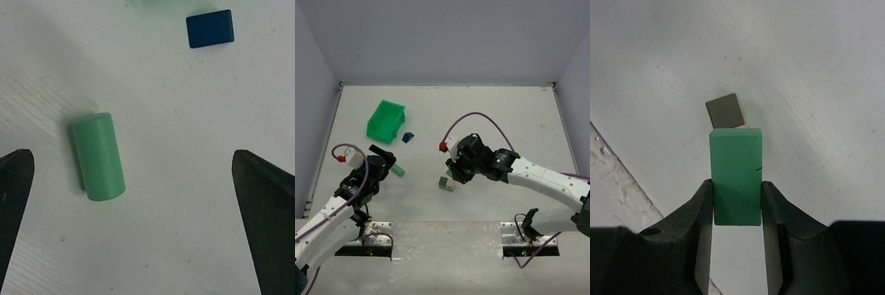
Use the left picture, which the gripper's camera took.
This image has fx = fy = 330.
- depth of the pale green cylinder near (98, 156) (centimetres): 22.8
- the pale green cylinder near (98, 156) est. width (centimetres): 2.9
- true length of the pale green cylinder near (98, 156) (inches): 2.4
